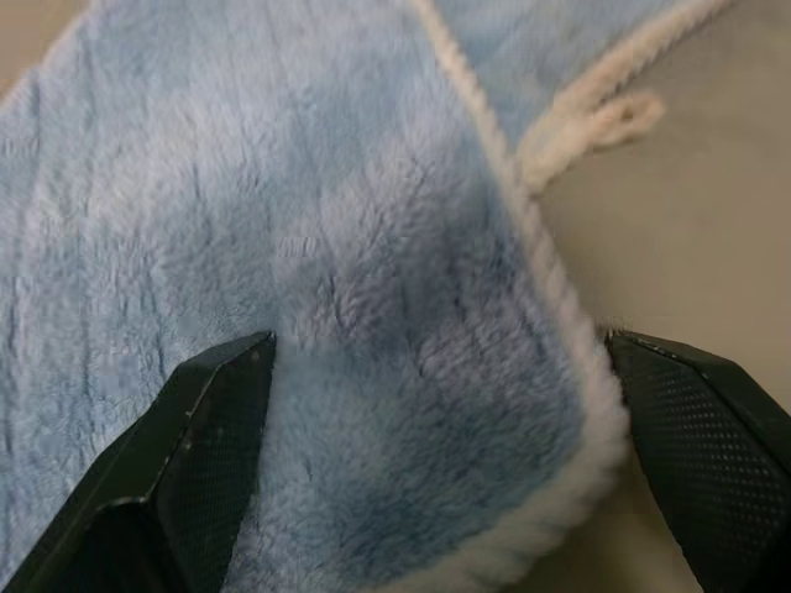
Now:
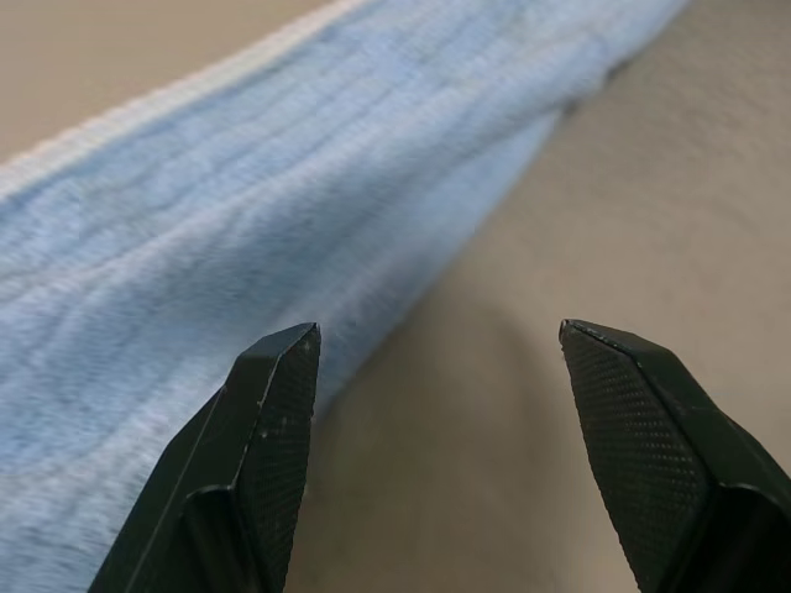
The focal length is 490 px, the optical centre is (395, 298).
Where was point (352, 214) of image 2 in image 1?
moved
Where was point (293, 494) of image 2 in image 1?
on the gripper
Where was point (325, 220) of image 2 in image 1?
moved
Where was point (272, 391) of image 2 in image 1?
on the gripper
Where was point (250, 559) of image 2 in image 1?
on the gripper
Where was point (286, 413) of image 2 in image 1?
on the gripper
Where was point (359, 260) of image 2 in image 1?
moved
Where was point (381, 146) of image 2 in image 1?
moved
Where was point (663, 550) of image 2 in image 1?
on the gripper
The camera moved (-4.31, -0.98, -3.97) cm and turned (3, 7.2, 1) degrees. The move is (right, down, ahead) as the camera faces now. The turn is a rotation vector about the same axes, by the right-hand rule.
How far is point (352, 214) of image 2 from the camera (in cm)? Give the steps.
Match in image 1: it moved, so can't triangulate
Estimated depth ≈ 13.3 cm
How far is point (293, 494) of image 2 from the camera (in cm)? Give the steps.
Match in image 1: it moves with the camera, so can't triangulate
Estimated depth ≈ 7.8 cm
